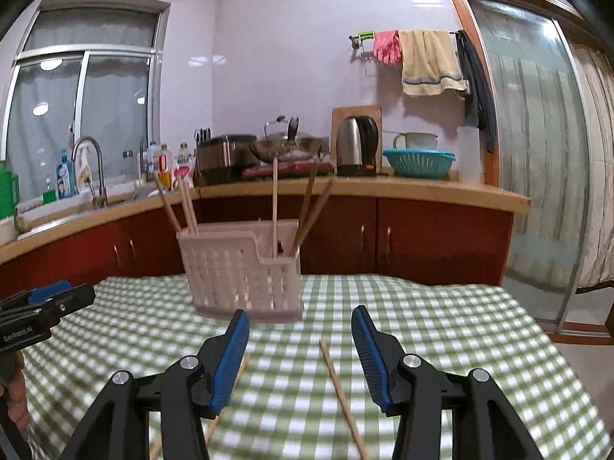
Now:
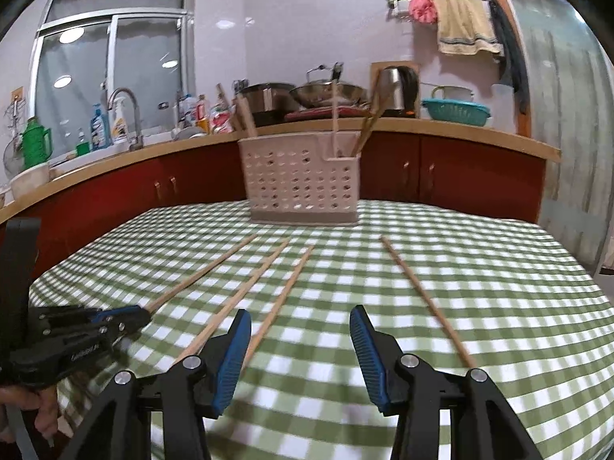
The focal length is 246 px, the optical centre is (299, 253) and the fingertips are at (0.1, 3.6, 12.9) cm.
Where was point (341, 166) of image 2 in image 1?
[276, 267]
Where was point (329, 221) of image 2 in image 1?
[270, 318]
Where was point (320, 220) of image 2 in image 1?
[261, 317]
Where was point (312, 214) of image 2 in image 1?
[252, 312]
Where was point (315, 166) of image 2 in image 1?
[251, 267]
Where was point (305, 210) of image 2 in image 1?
[244, 309]
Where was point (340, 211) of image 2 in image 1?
[279, 310]
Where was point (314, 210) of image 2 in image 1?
[254, 309]
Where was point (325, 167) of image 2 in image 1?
[260, 268]
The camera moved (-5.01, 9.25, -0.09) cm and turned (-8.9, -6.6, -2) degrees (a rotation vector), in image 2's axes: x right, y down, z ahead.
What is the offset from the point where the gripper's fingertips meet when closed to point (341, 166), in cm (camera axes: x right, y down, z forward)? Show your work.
Match in image 1: (276, 267)
Lens distortion: too large to triangulate
Depth by eye ≈ 33.6 cm
Right of the camera ≈ 6.0 cm
Down from the camera ≈ -12.6 cm
Offset = (right, down, depth) - fingertips = (6.0, -12.6, 33.6) - (0.1, 3.6, 12.9) = (5.9, -16.2, 20.7) cm
Is that point where the fingertips would close? no
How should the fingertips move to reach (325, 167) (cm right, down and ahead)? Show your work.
Match in image 1: (260, 268)
Lens distortion: too large to triangulate
Depth by eye ≈ 33.9 cm
Right of the camera ≈ 3.7 cm
Down from the camera ≈ -12.5 cm
Offset = (right, down, depth) - fingertips = (3.7, -12.5, 33.9) - (0.1, 3.6, 12.9) = (3.6, -16.1, 21.0) cm
Is that point where the fingertips would close? no
